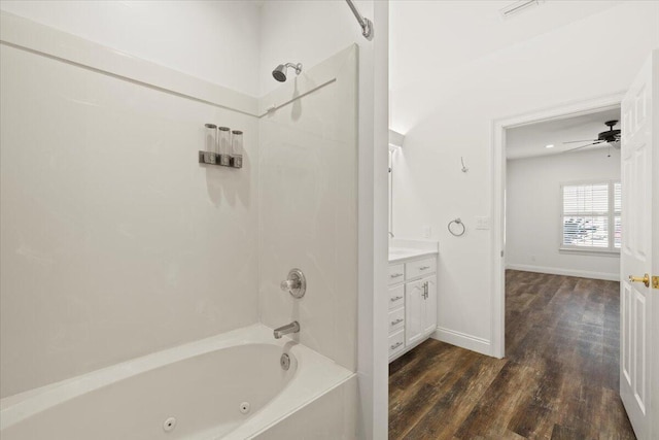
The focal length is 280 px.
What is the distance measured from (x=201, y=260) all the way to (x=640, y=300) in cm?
236

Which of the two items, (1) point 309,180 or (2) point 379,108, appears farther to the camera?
(1) point 309,180

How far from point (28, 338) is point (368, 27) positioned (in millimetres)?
1865

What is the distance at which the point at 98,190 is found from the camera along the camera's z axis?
1272 mm

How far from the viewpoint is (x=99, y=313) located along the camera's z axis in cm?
129

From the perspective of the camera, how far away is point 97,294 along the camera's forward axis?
4.21 feet

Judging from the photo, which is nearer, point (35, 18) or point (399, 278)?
point (35, 18)

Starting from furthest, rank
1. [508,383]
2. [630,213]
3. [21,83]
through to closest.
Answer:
[508,383], [630,213], [21,83]

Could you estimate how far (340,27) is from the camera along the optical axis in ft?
4.43

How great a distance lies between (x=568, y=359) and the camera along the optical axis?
2490 mm

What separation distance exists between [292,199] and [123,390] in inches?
45.3

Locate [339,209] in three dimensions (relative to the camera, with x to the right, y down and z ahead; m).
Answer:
(0.05, -0.05, 1.34)

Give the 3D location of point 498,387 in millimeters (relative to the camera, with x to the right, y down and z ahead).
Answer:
(1228, 1217, 2061)

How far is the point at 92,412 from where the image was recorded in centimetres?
114

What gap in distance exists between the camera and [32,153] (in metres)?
1.13

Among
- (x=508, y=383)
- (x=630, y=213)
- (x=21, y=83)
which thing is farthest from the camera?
(x=508, y=383)

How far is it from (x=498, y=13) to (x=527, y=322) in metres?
3.21

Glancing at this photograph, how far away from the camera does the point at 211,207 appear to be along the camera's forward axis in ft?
5.35

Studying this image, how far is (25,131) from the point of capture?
1112 millimetres

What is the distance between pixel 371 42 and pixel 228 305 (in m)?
1.57

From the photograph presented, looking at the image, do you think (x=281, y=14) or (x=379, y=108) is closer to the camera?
(x=379, y=108)

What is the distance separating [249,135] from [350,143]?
0.80 metres

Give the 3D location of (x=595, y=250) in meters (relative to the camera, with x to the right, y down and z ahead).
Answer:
(5.28, 0.61, 5.64)
